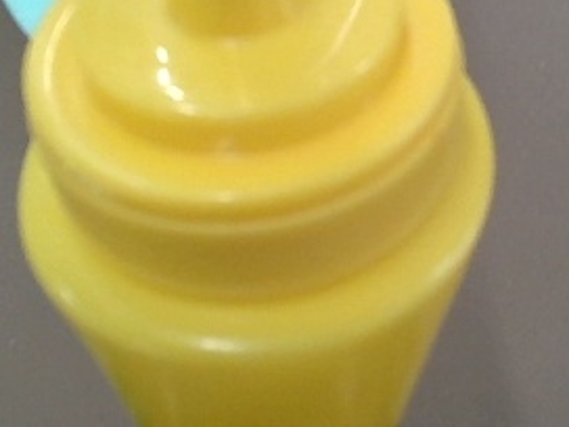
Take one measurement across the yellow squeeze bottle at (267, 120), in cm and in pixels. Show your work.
Actual span ≈ 4.7 cm
Edges: (25, 59), (491, 178)
Span in pixels = √((491 - 25)² + (178 - 59)²) = 481 px
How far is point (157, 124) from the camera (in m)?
0.064
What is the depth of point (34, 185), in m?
0.074
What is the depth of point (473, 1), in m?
0.329
